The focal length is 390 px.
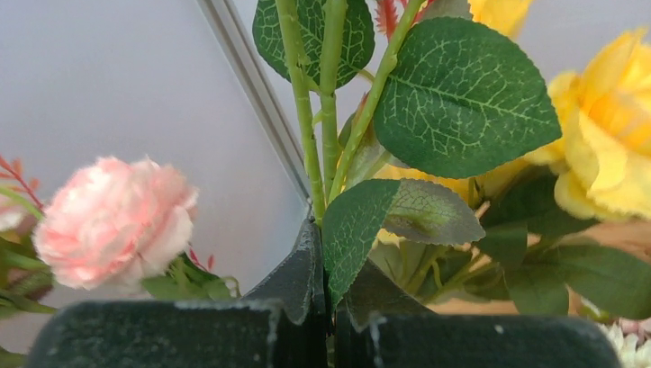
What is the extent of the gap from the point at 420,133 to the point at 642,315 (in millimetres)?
130

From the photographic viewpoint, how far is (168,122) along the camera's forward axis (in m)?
0.433

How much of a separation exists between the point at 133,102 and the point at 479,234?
0.379 m

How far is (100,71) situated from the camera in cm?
35.6

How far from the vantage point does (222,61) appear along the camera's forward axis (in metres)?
0.528

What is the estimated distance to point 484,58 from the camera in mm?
83

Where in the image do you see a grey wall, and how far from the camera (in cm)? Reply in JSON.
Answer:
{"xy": [63, 62], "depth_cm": 32.4}

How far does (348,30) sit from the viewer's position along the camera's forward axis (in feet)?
0.321

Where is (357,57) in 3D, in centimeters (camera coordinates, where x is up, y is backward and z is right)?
(3.3, -10.1, 0.8)

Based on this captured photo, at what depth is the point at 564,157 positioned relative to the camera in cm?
12.9

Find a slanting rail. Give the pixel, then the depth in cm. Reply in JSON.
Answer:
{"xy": [243, 71], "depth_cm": 56.0}

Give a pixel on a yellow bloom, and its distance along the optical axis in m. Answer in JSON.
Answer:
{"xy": [630, 116], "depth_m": 0.119}

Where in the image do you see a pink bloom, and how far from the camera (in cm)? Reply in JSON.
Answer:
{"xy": [117, 219], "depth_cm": 18.2}

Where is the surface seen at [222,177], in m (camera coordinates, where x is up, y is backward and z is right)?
(0.008, -0.524, -0.137)

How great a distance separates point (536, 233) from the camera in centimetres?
15.5

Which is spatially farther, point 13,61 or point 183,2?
point 183,2

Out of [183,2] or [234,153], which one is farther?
[234,153]

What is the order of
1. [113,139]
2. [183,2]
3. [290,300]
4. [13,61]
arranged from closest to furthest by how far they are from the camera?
[290,300] → [13,61] → [113,139] → [183,2]

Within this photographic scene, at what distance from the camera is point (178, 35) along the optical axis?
45.3 centimetres

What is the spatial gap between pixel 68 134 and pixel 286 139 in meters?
0.368

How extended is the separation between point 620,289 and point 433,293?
0.083m
